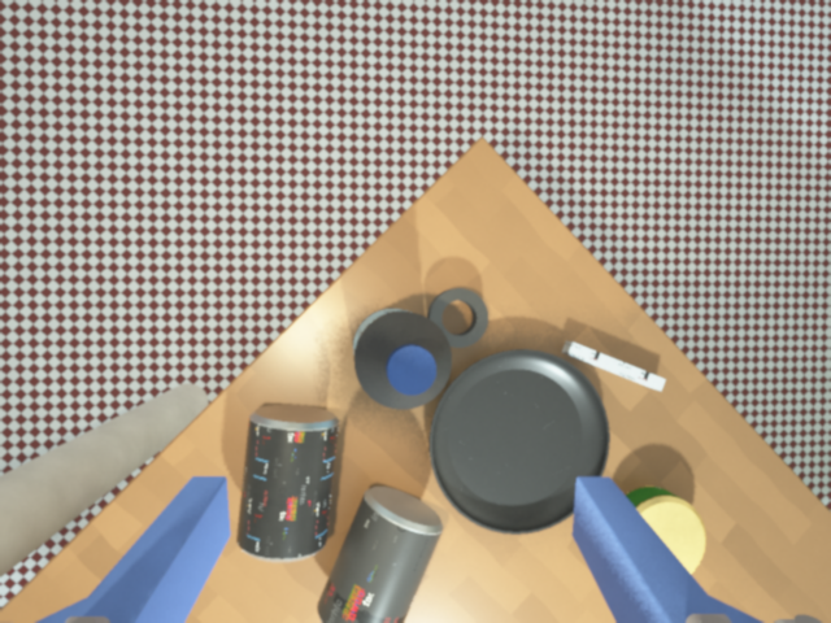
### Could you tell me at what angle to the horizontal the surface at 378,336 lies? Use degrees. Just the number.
58

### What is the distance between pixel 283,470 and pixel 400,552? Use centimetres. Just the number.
11

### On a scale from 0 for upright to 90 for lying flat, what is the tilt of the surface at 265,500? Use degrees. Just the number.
69

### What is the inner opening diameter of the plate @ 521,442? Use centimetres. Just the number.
17

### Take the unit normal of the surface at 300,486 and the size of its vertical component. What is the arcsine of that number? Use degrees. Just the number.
71

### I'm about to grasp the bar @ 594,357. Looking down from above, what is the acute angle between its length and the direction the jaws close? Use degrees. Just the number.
21

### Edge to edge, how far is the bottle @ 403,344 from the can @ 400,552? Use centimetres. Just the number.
9

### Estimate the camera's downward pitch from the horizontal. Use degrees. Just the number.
83

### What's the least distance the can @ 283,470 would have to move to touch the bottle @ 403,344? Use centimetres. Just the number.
4

